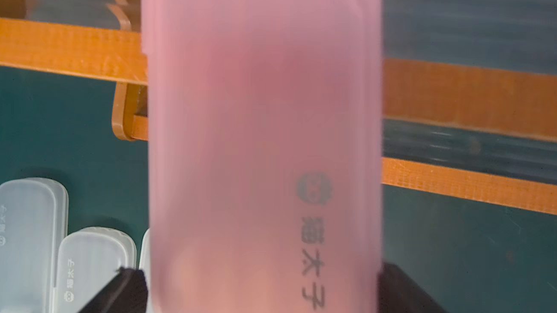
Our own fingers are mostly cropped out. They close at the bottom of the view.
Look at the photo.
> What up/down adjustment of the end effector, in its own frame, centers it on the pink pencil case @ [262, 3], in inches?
up 3.2
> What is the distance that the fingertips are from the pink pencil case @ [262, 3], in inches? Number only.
3.4
